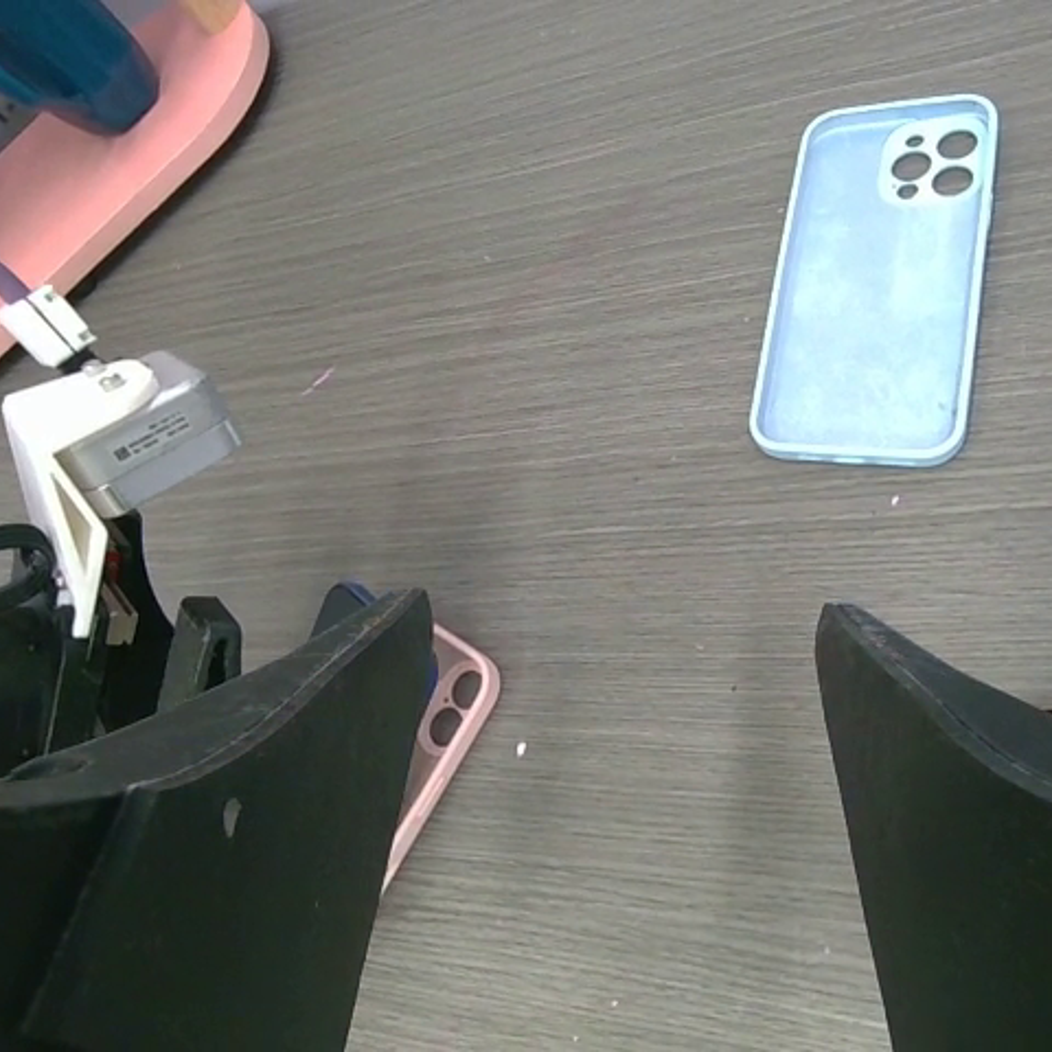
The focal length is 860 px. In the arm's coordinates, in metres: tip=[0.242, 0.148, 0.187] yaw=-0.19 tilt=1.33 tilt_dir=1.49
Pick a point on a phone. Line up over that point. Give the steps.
Phone: pixel (877, 290)
Spot straight below the gripper: (823, 771)
Gap right in the picture ≈ 0.040 m
Gap up in the picture ≈ 0.188 m
Picture right, in the arm's axes = (cos(yaw), sin(yaw)) = (cos(-0.19), sin(-0.19)) = (0.982, -0.189)
Picture up, in the arm's axes = (-sin(yaw), cos(yaw)) = (0.189, 0.982)
Move = gap right × picture right + gap up × picture up = 0.040 × (0.982, -0.189) + 0.188 × (0.189, 0.982) = (0.075, 0.177) m
New position = tip + move = (0.242, 0.148) + (0.075, 0.177) = (0.317, 0.325) m
Distance to move = √(0.075² + 0.177²) = 0.192 m
Lined up to begin with (within 0.02 m)? 0.192 ≥ 0.02, so no
